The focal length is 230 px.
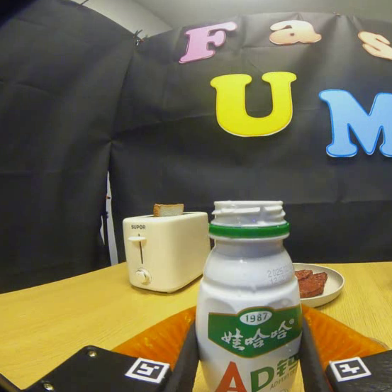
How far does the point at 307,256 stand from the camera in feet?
2.207

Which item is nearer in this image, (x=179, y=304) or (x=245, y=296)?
(x=245, y=296)

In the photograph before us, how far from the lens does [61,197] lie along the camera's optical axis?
2.704 ft

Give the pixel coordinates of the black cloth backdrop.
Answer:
(27, 128)

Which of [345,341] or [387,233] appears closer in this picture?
[345,341]

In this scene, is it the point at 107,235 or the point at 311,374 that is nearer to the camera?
the point at 311,374

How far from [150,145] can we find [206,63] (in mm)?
482

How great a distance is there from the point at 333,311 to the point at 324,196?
0.490 meters

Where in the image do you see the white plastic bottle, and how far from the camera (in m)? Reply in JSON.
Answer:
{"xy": [248, 319], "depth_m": 0.086}

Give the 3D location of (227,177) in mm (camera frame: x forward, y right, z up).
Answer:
(805, 107, 74)

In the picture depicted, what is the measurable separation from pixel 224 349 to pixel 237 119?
83.4cm

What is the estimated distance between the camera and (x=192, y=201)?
0.850m

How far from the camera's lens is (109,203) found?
1.022 meters

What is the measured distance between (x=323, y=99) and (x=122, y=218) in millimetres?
968

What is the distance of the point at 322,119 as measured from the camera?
26.75 inches

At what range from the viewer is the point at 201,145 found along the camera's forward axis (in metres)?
0.854

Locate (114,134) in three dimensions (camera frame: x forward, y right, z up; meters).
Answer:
(1.039, -0.404, 0.337)

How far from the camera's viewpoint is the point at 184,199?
2.839 feet

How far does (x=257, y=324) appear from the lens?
8.5 centimetres
